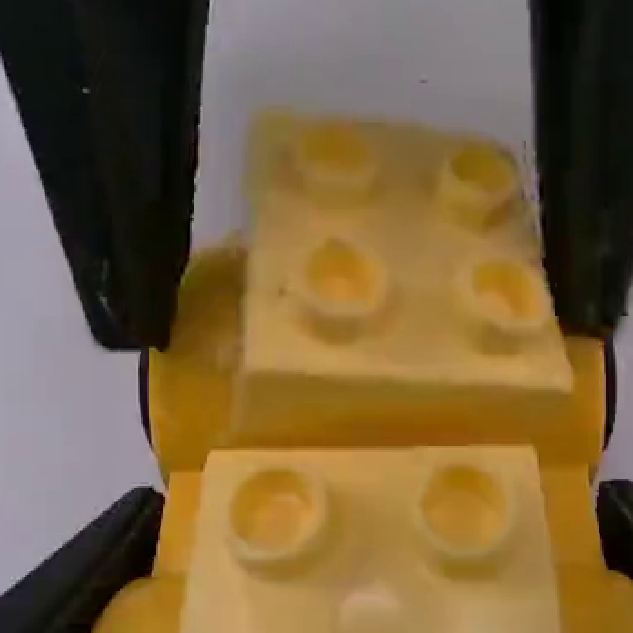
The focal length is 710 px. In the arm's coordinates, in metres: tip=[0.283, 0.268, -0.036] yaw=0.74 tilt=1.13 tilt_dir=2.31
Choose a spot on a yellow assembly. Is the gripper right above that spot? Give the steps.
Yellow assembly: at (370, 612)
Spot straight below the gripper: (388, 526)
Offset right in the image ≈ -0.001 m
Offset up in the image ≈ -0.017 m
Image right, in the arm's axes = (cos(yaw), sin(yaw)) = (cos(0.74), sin(0.74)) = (0.738, 0.674)
Image up, in the arm's axes = (-sin(yaw), cos(yaw)) = (-0.674, 0.738)
Move = offset right × image right + offset up × image up = -0.001 × (0.738, 0.674) + (-0.017) × (-0.674, 0.738) = (0.011, -0.013) m
Target = tip + move = (0.283, 0.268) + (0.011, -0.013) = (0.294, 0.255) m
Distance to move = √(0.011² + (-0.013)²) = 0.017 m
Lined up (within 0.02 m)? 0.017 < 0.02, so yes
